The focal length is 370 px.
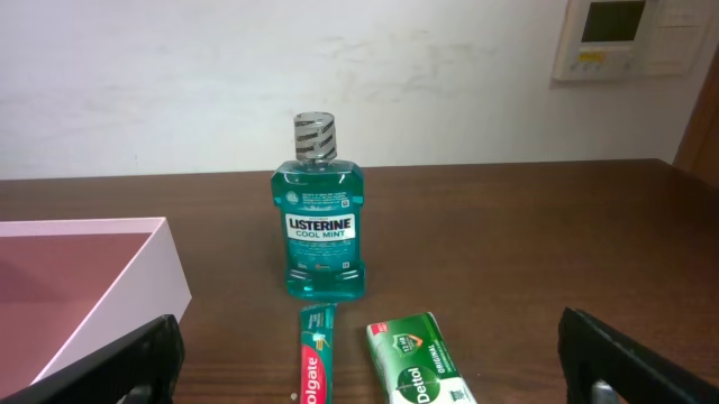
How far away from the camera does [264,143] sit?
0.608 metres

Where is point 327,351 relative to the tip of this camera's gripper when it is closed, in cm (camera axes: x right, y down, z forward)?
(-2.2, 8.1, 18.3)

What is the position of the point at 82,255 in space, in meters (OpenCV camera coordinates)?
(-0.245, 0.049, 0.323)

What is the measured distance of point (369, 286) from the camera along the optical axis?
36.5 cm

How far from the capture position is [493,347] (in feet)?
0.975

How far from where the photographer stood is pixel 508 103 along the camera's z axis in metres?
0.594

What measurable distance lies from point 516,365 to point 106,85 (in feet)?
2.131

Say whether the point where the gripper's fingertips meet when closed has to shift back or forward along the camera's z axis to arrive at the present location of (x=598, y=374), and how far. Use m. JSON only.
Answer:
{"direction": "back", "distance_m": 0.022}

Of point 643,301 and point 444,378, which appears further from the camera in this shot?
point 643,301

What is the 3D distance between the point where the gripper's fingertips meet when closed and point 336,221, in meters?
0.208

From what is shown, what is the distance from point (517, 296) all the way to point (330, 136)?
23.5cm

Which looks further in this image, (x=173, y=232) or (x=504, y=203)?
(x=504, y=203)

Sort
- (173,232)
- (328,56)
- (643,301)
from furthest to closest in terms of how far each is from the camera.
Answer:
1. (328,56)
2. (173,232)
3. (643,301)

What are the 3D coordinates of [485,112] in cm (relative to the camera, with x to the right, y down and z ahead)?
(21.4, -14.5, 60.0)

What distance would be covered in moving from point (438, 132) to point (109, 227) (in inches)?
19.02

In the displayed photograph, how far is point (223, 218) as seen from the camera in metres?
0.483

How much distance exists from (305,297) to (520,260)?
236mm

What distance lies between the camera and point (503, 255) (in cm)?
40.7

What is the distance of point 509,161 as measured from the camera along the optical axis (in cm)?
64.6

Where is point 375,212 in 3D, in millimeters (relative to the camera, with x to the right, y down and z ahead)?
(26, 16, 492)

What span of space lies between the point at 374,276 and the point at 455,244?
11.3cm

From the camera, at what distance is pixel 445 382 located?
0.238m

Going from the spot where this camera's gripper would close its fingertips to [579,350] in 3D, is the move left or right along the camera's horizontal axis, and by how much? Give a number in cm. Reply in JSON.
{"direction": "right", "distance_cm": 4.9}

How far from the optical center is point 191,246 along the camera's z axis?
16.81 inches

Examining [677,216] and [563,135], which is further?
[563,135]

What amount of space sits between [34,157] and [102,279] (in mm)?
425

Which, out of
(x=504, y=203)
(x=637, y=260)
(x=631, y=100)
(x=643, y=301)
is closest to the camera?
(x=643, y=301)
